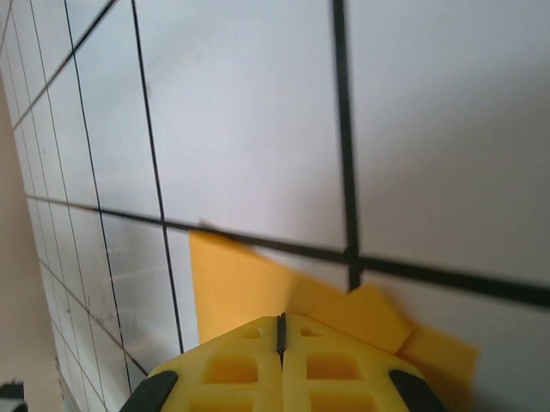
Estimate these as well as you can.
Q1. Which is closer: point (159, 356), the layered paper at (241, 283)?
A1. the layered paper at (241, 283)

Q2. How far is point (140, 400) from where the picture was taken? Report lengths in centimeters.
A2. roughly 5.5cm

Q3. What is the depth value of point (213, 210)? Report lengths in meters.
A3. roughly 0.117m

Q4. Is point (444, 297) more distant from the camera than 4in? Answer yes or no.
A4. no

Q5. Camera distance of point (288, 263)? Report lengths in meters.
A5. roughly 0.093m

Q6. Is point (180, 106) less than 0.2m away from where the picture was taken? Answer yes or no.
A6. yes

